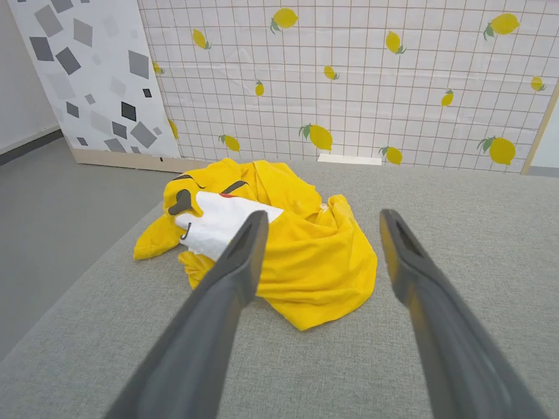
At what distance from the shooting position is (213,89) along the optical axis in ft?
3.199

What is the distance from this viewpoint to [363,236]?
0.298 m

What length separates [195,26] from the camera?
0.868m

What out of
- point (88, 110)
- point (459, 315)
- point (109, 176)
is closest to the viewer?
point (459, 315)

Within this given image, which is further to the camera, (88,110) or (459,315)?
(88,110)

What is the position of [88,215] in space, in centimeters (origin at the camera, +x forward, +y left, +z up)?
(108.3, 67.9, -1.8)

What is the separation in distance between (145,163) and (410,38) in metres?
1.110

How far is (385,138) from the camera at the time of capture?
0.897 metres

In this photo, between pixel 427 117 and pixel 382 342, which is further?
pixel 427 117

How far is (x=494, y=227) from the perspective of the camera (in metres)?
0.297

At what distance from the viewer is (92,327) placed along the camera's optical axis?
0.269 metres

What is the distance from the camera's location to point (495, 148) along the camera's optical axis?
0.808 m

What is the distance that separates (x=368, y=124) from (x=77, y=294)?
84.1 centimetres

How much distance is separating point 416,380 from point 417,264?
16.4 cm

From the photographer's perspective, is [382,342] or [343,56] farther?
[343,56]

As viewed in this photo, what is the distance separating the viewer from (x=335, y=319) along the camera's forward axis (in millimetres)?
232

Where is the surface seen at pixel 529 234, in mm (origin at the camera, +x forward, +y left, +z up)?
(282, -276, -28)

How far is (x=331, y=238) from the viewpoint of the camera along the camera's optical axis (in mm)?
244

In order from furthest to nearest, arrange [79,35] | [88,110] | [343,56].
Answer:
1. [88,110]
2. [79,35]
3. [343,56]

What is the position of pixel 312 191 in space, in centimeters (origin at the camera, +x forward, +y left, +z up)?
(32.3, -3.8, 2.1)

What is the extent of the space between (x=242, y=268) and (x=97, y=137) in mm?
1425

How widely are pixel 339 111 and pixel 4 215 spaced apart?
50.44 inches

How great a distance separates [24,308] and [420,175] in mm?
989
